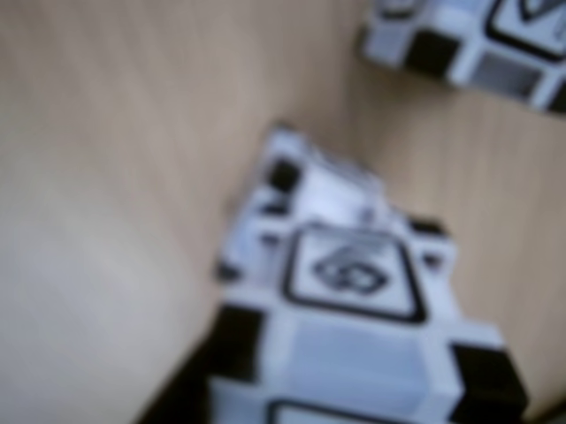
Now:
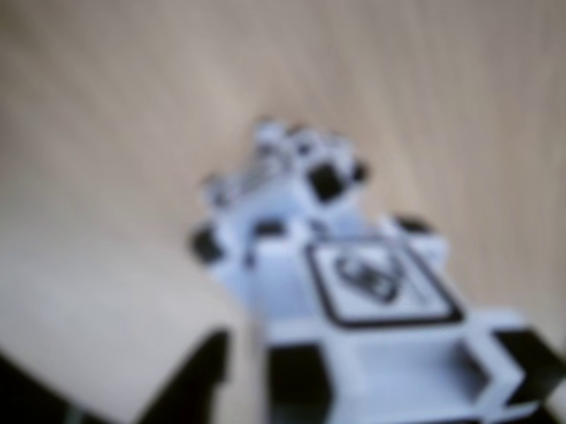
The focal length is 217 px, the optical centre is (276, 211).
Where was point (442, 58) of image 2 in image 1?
[506, 125]
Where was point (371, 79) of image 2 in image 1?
[425, 124]
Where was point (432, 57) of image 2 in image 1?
[497, 120]
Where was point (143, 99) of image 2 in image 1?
[131, 57]
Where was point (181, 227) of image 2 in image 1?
[141, 232]
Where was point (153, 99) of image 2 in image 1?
[144, 61]
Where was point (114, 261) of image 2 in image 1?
[40, 251]
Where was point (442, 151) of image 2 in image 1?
[470, 224]
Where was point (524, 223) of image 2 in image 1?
[520, 314]
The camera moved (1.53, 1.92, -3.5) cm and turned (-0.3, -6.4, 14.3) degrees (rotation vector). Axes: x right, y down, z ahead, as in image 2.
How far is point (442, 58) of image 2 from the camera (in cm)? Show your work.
In image 1: (506, 125)
Lens distortion: small
Without the rotation = (506, 125) rotated by (0.3, 6.4, -14.3) degrees = (531, 47)
Parallax in x = 531 - 442 = 89 px
Pixels from centre = 531 - 276 = 255 px
Depth = (focal length * move right - pixels from centre * move ahead) / parallax = (217 * 1.53 - 255 * (-3.5)) / 89 = (332.01 - (-892.5)) / 89 = 1224.51 / 89 = 13.8 cm
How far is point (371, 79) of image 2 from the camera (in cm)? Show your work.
In image 1: (425, 124)
Lens distortion: small
Without the rotation = (425, 124) rotated by (0.3, 6.4, -14.3) degrees = (434, 75)
Parallax in x = 434 - 371 = 63 px
Pixels from centre = 434 - 276 = 158 px
Depth = (focal length * move right - pixels from centre * move ahead) / parallax = (217 * 1.53 - 158 * (-3.5)) / 63 = (332.01 - (-553)) / 63 = 885.01 / 63 = 14.0 cm
